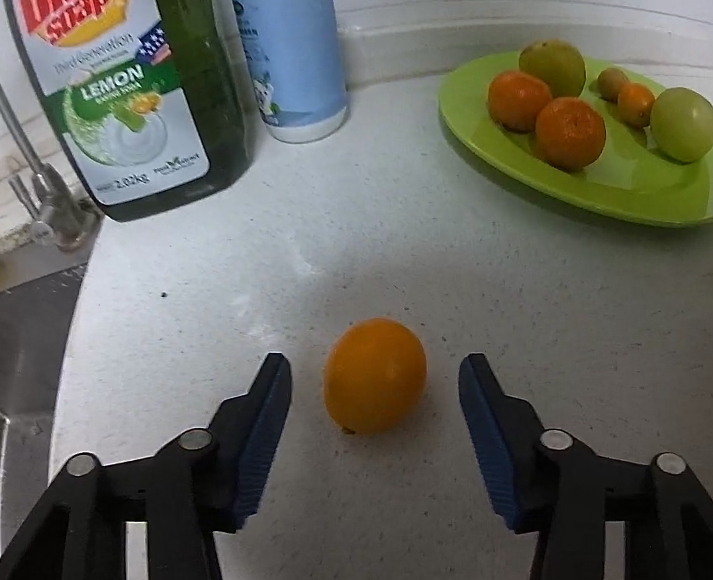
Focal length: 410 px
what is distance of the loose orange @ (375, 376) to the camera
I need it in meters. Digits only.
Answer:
0.118
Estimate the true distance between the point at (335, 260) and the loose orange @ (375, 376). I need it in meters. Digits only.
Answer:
0.081
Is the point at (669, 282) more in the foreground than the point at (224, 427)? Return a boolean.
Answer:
false
